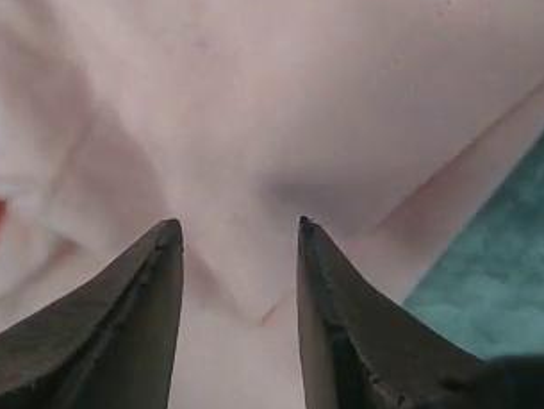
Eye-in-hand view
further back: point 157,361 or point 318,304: Point 157,361
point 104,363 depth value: 8.6 centimeters
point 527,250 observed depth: 17.1 centimeters
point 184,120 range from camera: 17.9 centimeters
